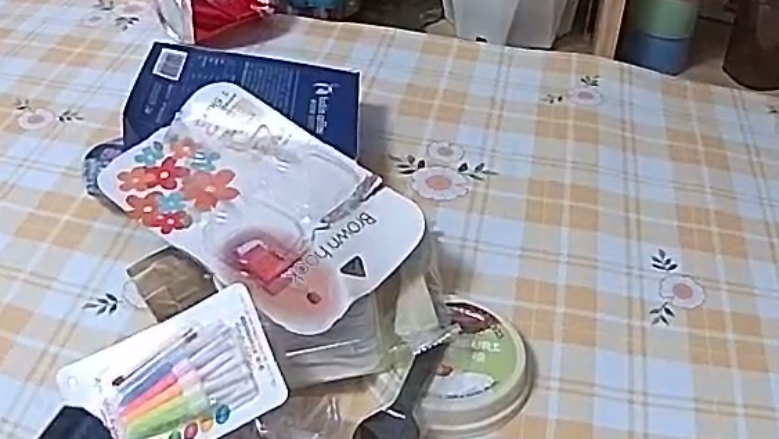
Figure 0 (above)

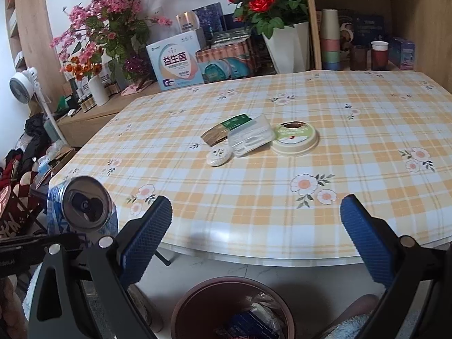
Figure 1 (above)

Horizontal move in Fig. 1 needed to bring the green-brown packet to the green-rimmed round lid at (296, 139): right.
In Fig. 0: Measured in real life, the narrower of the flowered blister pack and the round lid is the round lid.
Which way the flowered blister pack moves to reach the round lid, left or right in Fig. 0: right.
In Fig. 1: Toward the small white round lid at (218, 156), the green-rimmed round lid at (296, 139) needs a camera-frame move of 130 mm to the left, 29 mm down and 7 mm forward.
